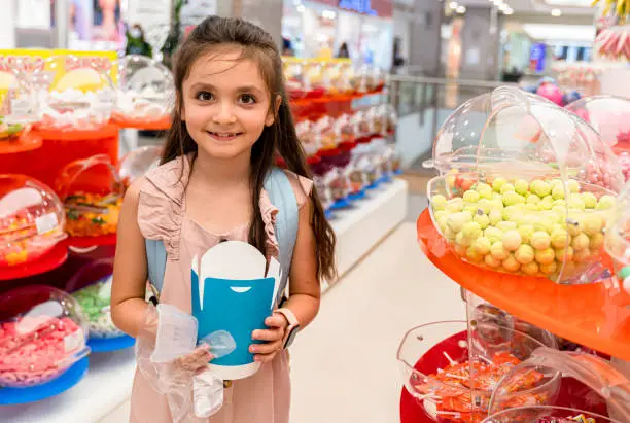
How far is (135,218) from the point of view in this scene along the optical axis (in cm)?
167

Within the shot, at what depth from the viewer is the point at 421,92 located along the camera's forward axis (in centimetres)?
984

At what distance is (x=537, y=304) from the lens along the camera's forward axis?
121 centimetres

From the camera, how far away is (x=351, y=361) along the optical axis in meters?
3.98

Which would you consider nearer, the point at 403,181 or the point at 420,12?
the point at 403,181

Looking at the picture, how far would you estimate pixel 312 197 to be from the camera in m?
1.79

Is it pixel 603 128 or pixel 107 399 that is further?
pixel 107 399

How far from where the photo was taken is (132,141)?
203 inches

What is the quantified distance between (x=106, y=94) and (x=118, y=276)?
1.69m

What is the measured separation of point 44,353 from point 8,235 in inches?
20.0

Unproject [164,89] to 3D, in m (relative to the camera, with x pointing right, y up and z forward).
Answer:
(-0.79, 0.64, 3.68)

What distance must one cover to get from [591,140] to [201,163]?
93cm

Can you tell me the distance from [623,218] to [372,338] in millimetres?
3199

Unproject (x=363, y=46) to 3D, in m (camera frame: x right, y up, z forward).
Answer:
(0.56, 1.90, 8.14)

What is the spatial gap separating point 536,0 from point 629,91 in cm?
669

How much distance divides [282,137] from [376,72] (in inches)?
195

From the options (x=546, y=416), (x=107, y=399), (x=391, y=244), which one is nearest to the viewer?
(x=546, y=416)

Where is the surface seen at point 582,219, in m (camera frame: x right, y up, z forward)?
(0.49, -0.02, 1.30)

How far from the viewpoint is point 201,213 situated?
5.62 ft

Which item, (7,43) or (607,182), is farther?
(7,43)

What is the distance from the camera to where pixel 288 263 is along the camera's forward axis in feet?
5.77

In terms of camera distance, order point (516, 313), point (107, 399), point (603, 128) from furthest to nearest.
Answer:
point (107, 399), point (603, 128), point (516, 313)

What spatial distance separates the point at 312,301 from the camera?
5.78 ft
